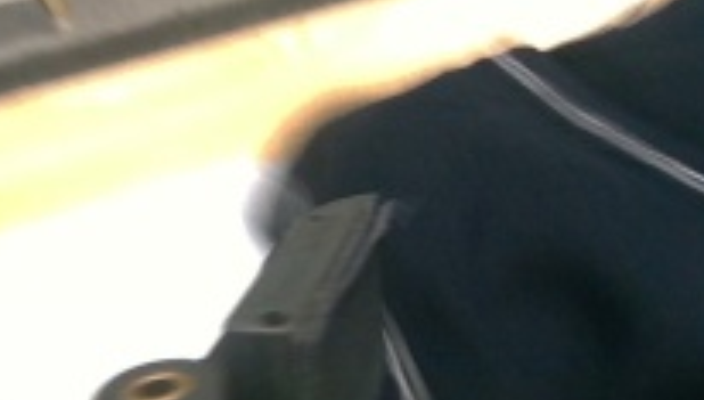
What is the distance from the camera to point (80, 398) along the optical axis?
0.785 feet

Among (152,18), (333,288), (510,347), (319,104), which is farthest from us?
(152,18)

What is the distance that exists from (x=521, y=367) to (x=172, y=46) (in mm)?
1187

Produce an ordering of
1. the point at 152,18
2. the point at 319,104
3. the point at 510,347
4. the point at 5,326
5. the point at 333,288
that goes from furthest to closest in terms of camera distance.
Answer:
the point at 152,18 → the point at 319,104 → the point at 5,326 → the point at 510,347 → the point at 333,288

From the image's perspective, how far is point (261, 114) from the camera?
331 millimetres

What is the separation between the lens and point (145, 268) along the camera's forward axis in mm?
265

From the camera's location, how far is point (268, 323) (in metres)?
0.075

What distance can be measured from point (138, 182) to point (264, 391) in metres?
0.254

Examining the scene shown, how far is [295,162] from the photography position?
28.4cm

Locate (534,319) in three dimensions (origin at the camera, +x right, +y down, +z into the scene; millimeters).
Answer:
(58, 38, 227)

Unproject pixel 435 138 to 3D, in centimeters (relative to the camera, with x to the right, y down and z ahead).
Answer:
(3.2, -2.3, 27.7)

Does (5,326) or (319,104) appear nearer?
(5,326)

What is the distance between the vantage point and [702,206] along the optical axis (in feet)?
0.798

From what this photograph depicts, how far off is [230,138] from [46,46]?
1.137 m

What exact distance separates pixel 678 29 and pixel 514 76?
0.079 meters

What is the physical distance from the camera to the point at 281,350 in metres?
0.073

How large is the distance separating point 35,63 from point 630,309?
1.279m

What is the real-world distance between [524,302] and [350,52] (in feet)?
0.538

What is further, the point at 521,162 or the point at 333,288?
the point at 521,162

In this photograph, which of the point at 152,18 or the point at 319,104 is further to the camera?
the point at 152,18

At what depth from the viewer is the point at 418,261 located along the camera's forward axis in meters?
0.244

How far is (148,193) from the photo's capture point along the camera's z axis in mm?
286

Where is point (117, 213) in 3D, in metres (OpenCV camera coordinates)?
(-0.080, 0.005, 0.282)
